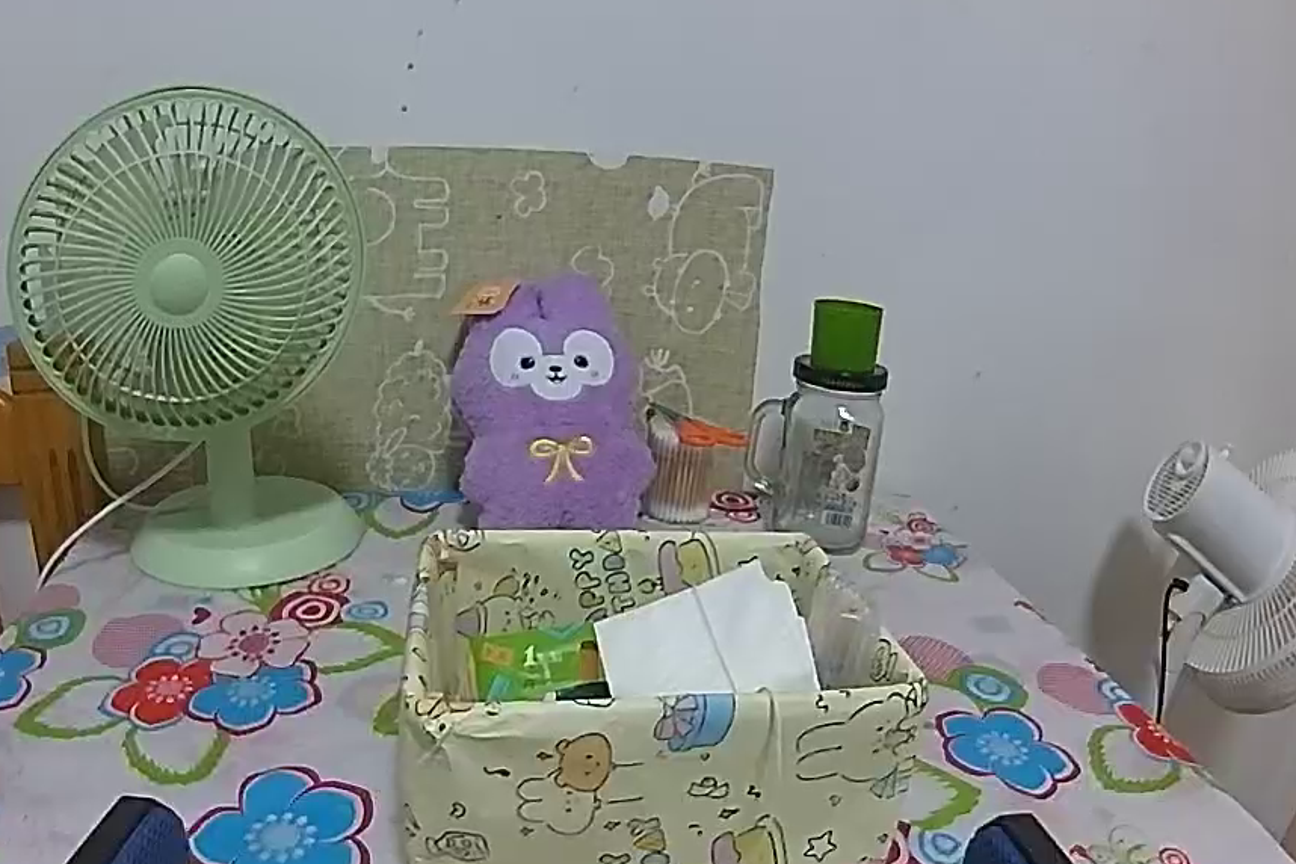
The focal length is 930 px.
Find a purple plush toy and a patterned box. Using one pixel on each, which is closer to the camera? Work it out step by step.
Purple plush toy: pixel (547, 375), depth ≈ 66.5 cm
Patterned box: pixel (698, 790), depth ≈ 33.1 cm
Comparison: 33.1 < 66.5
Closer: patterned box
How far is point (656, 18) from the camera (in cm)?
65.7
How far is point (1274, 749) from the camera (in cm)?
108.3
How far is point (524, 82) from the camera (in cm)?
66.8
